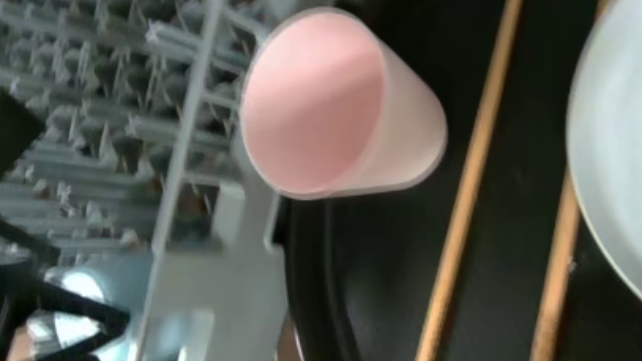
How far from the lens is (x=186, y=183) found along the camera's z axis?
25.1 centimetres

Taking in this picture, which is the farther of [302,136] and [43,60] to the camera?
[43,60]

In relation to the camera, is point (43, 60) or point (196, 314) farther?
point (43, 60)

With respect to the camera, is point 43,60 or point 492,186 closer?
point 492,186

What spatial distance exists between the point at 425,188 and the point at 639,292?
0.110 meters

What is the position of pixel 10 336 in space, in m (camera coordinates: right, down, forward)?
(-0.117, 0.059, 0.191)

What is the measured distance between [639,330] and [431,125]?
0.124 metres

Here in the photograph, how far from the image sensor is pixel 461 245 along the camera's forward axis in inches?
10.01

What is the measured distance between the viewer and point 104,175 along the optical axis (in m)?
0.428

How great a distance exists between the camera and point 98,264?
0.902ft

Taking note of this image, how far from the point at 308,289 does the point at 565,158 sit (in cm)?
15.4

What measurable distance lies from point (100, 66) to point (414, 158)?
325 mm

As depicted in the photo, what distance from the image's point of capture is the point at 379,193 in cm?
28.7

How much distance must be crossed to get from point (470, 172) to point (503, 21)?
7.6 centimetres

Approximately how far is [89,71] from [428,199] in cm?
33.8

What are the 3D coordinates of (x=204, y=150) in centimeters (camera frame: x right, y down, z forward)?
(-5.9, -1.5, 25.9)

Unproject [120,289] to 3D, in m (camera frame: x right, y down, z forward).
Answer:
(-0.104, 0.057, 0.264)

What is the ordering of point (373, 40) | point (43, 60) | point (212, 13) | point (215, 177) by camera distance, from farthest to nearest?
point (43, 60)
point (215, 177)
point (212, 13)
point (373, 40)

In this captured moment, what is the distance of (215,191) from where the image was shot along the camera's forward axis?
10.72 inches

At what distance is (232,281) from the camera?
283mm

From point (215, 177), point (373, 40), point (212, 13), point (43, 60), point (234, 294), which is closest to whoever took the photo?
point (373, 40)

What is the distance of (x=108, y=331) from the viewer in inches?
9.49

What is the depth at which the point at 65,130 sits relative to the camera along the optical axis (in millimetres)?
479
